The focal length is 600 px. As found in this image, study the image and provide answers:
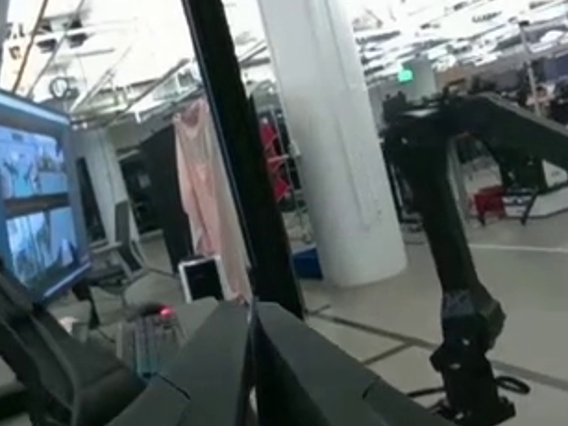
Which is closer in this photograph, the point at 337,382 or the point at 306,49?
the point at 337,382

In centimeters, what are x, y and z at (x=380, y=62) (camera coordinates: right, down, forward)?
(76.3, -123.7, 510.1)

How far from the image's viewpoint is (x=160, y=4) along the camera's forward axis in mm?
4696

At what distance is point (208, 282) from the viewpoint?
207.6 centimetres

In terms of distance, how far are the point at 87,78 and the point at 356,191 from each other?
230.9 centimetres

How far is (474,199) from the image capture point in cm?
540.2

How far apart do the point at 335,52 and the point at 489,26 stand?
1.476m

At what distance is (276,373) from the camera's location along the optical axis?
0.277 feet

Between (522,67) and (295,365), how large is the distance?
17.675 ft

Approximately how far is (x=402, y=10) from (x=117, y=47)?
2317 millimetres

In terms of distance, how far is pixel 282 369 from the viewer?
0.081 metres

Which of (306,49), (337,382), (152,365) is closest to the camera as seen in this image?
(337,382)

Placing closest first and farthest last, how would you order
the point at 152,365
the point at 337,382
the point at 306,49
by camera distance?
1. the point at 337,382
2. the point at 152,365
3. the point at 306,49

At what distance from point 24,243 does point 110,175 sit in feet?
12.982

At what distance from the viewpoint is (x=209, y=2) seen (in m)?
0.661

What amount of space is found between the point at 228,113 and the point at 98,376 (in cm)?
33.9

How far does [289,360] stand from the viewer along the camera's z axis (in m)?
0.081

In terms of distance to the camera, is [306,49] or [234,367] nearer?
[234,367]

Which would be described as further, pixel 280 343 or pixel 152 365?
pixel 152 365

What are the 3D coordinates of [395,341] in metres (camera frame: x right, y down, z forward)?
(0.609, 0.728, 3.499)

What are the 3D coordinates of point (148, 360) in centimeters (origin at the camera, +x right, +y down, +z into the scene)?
(-25.0, 27.0, 107.3)

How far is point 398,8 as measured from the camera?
5.022m

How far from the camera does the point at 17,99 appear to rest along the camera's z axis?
1.065 m
